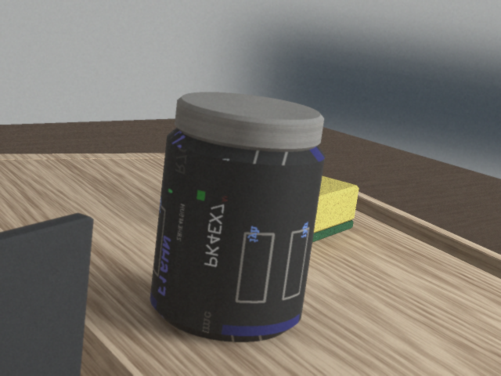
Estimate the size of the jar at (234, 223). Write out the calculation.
Physical span ≈ 12.5 cm
Edge pixels: (218, 340), (253, 95)
Apparent span = sqrt((253 - 218)^2 + (340 - 95)^2) = 247 px
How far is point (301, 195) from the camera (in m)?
0.426
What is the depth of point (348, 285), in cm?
53.8
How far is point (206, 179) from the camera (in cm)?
41.6
